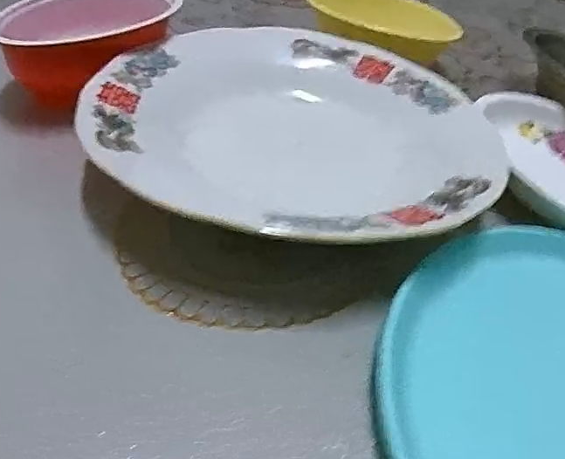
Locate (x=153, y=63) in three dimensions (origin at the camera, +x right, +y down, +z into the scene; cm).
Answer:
(-7.0, -9.4, 27.9)

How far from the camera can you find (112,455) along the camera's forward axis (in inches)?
5.89

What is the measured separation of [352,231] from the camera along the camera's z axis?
0.589ft

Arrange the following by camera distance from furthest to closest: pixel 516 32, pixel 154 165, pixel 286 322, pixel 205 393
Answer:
1. pixel 516 32
2. pixel 154 165
3. pixel 286 322
4. pixel 205 393

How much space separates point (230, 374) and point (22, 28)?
27.8 centimetres

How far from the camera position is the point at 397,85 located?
303mm

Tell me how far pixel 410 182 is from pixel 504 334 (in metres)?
0.084

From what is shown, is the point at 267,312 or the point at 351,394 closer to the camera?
the point at 351,394

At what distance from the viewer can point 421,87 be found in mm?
298

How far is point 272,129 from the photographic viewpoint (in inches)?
11.07

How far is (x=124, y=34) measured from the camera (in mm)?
269

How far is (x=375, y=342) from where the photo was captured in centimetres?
19.4

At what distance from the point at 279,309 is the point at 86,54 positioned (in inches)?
7.11

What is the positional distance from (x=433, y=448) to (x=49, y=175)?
215 millimetres

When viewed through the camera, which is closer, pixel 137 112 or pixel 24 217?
pixel 24 217

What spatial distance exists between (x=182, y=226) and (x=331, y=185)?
2.78 inches

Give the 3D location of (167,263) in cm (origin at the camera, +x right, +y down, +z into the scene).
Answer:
(-4.6, 1.2, 21.3)

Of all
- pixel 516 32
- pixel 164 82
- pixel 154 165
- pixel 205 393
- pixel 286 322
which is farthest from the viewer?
pixel 516 32

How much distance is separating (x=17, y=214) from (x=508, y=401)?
8.82 inches

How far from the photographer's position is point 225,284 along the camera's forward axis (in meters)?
0.207

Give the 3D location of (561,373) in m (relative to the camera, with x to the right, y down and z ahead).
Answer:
(0.111, 0.053, 0.188)

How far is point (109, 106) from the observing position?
0.780ft

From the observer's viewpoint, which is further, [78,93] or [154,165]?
[78,93]
